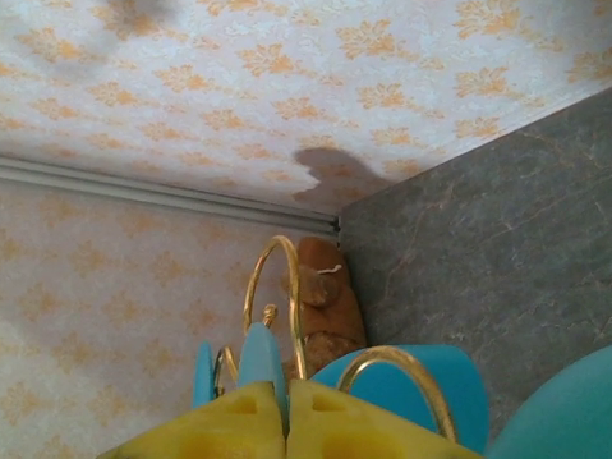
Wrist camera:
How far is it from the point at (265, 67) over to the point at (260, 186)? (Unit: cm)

35.2

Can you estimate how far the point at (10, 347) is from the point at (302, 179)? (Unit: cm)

48.6

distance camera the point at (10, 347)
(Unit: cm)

70.1

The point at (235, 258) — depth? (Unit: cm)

87.0

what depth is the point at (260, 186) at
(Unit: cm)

79.9

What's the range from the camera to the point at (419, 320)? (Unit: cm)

64.8

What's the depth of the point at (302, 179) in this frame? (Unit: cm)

76.0

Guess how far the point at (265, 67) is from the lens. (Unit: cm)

45.9

